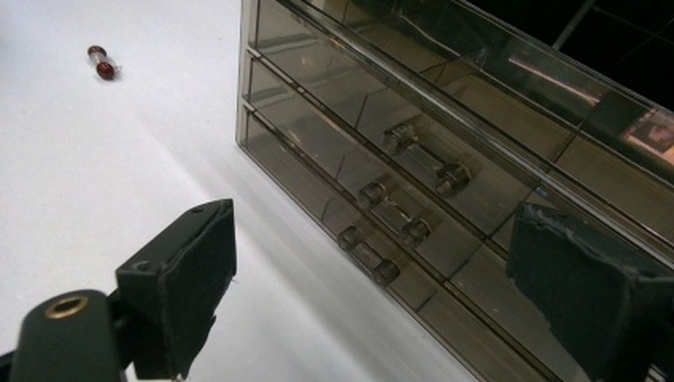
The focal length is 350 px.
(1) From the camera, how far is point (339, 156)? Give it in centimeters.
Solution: That's 17.0 cm.
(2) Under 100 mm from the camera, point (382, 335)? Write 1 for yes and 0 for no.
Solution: 0
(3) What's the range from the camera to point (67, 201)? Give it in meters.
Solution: Point (67, 201) sits about 0.177 m away.
